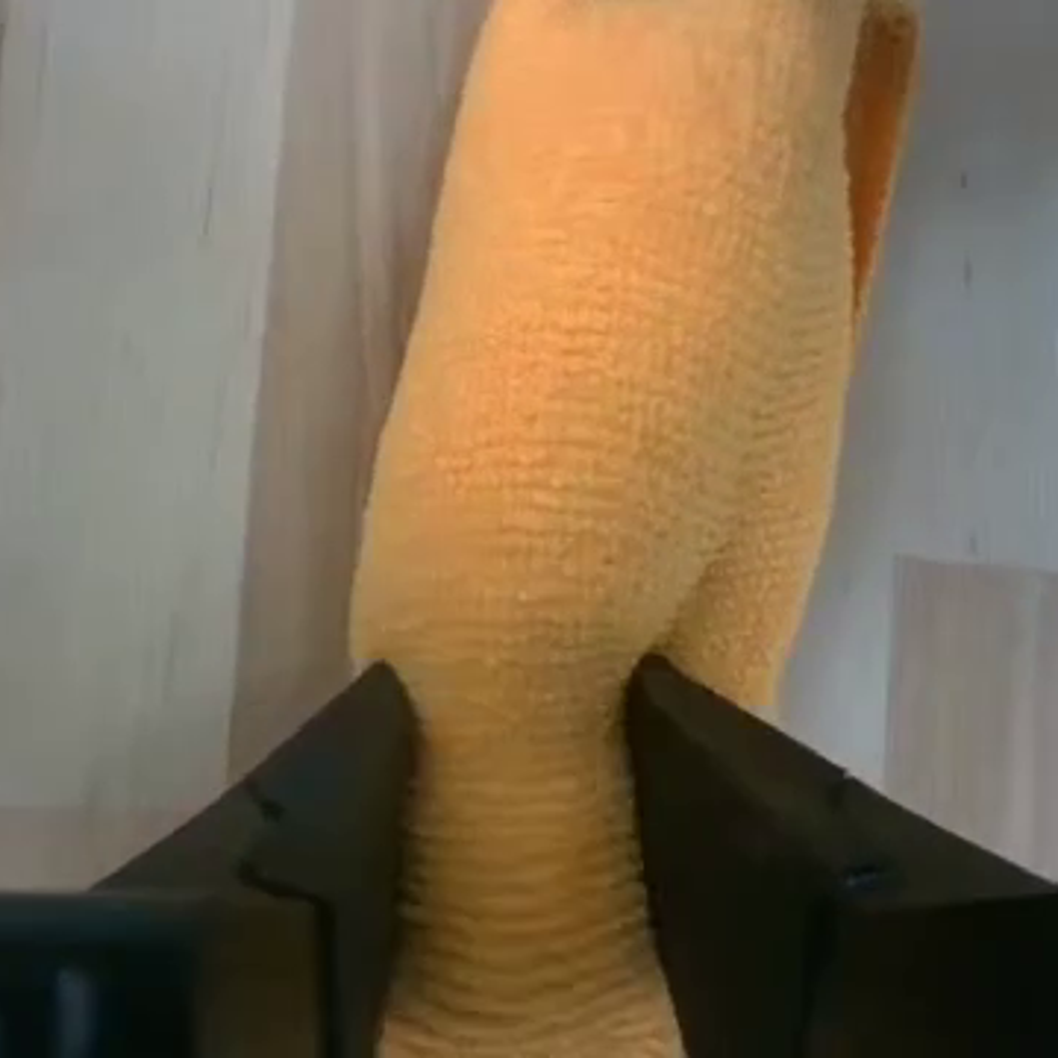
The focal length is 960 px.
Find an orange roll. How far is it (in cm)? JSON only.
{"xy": [518, 601], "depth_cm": 9.3}
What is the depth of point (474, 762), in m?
0.094
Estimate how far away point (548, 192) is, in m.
0.099
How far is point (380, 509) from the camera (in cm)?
10.2
